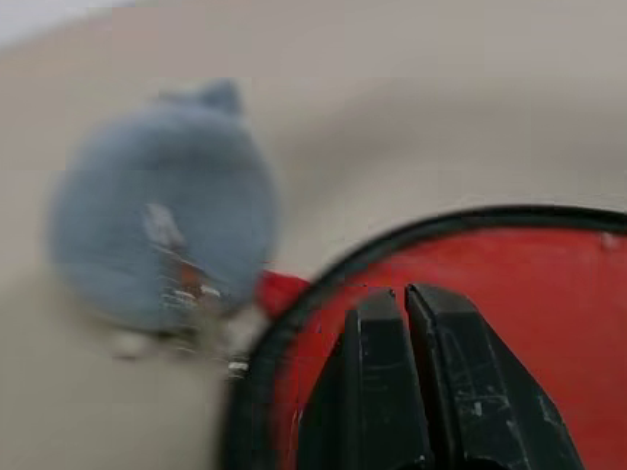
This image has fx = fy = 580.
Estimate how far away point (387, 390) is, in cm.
6.8
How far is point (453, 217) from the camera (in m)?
0.22
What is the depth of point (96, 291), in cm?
19.0
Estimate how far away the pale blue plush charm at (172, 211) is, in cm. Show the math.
Actual size ≈ 7.7 cm
Edge pixels: (50, 258), (268, 176)
Size in the image = √((268 - 50)² + (258 - 176)²) = 233 px
Distance from the camera = focal length × actual size / size in the image = 580 × 7.7 / 233 = 19.2 cm
